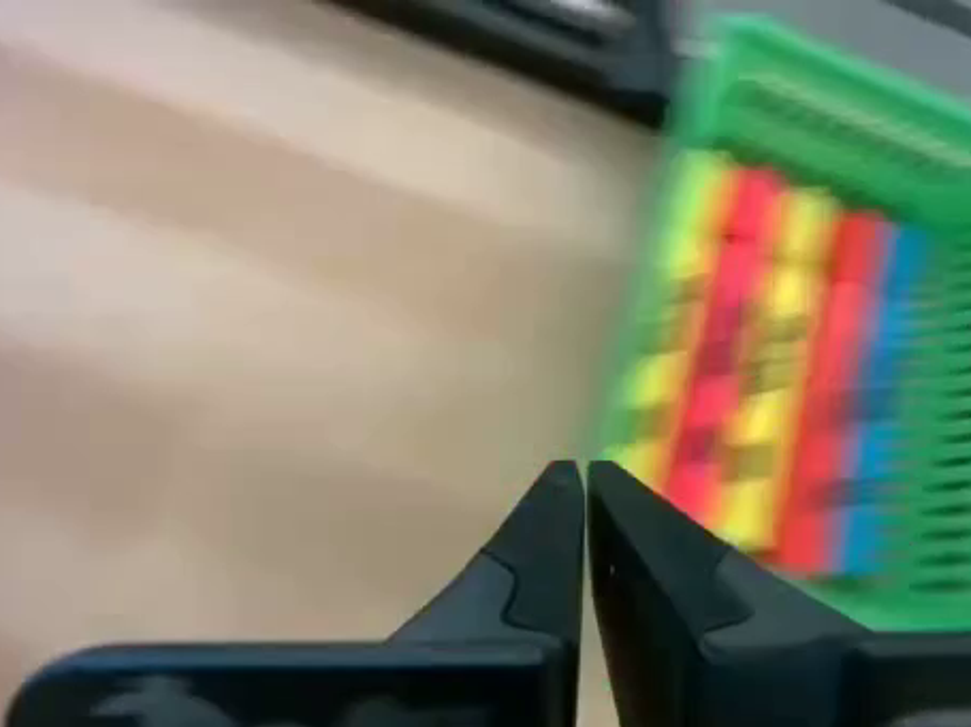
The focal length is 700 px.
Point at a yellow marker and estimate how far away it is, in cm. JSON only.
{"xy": [777, 337], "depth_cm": 22.0}
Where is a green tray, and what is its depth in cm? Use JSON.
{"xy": [786, 105], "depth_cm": 21.5}
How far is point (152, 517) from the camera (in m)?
0.20
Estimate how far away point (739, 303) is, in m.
0.22
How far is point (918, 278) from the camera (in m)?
0.23
